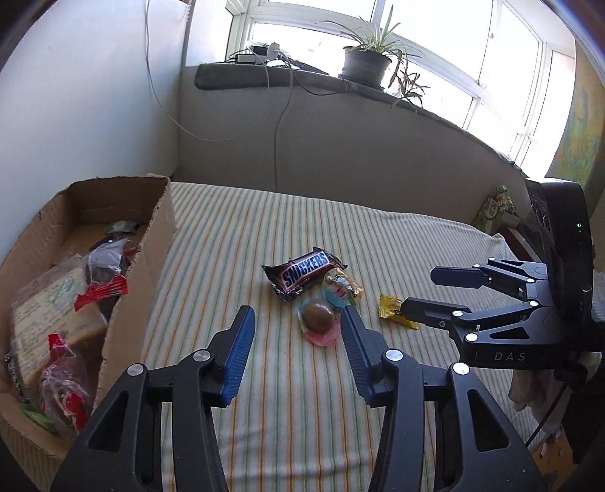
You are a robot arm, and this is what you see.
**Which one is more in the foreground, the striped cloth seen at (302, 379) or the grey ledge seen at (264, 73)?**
striped cloth

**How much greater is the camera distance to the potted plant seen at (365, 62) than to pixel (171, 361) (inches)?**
12.7

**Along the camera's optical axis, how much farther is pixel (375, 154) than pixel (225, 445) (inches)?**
20.2

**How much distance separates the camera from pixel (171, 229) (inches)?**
8.7

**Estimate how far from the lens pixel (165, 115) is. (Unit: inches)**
17.5

